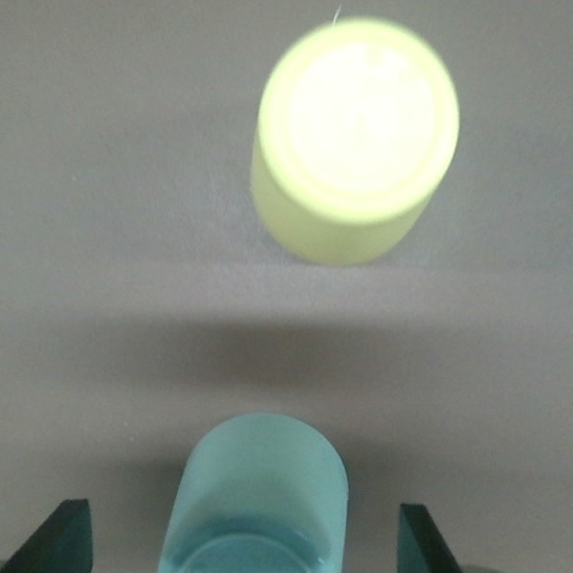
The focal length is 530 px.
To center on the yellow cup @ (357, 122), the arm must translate right.
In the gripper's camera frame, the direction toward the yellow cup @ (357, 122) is up.
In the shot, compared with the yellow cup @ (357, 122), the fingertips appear lower.
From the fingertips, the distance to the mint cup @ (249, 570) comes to 2.0 centimeters.
